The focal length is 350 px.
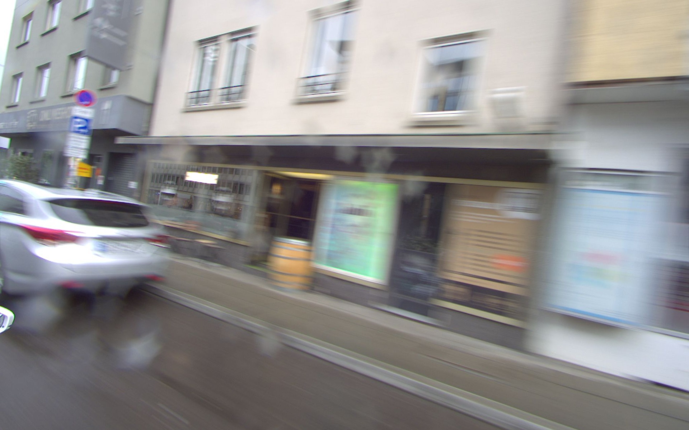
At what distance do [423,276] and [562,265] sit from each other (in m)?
2.12

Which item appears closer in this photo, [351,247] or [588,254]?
[588,254]

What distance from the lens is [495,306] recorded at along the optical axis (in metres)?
5.06

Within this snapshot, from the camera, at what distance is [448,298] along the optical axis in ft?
17.8

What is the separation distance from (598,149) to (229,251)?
24.1 ft

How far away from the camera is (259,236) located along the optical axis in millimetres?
8107

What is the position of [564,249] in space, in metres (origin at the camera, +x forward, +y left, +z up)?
(4.54, -2.79, -0.31)

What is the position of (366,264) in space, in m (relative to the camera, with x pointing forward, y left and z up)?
(6.29, -0.36, -0.69)

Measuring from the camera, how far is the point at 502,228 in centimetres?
516

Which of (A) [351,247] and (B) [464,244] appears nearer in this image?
(B) [464,244]

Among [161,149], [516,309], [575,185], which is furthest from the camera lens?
[161,149]

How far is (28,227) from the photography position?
12.9 feet

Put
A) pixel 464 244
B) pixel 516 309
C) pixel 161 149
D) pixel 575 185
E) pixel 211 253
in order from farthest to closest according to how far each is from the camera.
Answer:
pixel 161 149 → pixel 211 253 → pixel 464 244 → pixel 516 309 → pixel 575 185

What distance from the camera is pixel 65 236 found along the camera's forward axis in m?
4.08

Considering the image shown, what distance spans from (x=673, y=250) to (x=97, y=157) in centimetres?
1669

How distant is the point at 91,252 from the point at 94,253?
0.04 meters

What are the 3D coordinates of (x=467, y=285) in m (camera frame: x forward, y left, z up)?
(5.31, -1.82, -0.88)

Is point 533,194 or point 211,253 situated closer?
point 533,194

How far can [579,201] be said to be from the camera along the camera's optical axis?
4525 millimetres

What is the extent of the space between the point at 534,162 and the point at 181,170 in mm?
11020

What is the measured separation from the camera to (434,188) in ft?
19.9

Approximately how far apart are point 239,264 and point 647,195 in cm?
733

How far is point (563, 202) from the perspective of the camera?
4.83 m
